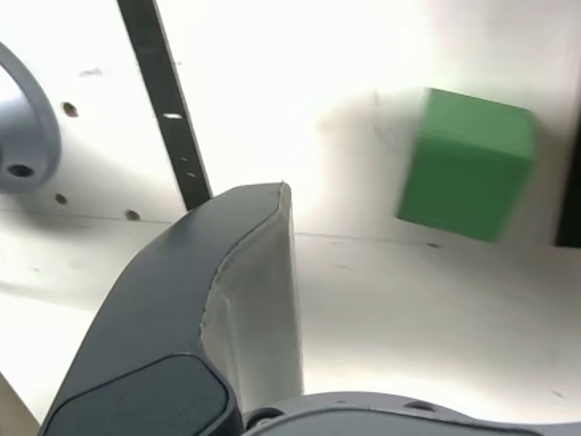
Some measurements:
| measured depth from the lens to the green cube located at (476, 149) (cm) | 18 |
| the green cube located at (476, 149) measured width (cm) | 4 |
